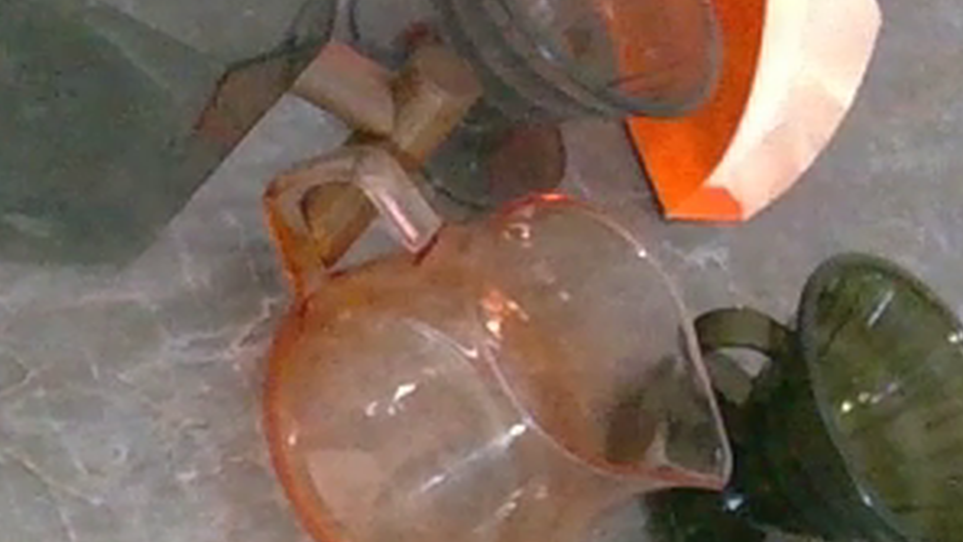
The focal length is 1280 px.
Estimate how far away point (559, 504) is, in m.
0.392
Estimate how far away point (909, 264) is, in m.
0.597
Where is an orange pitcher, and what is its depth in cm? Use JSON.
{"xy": [475, 391], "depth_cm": 40.2}
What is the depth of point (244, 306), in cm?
36.6
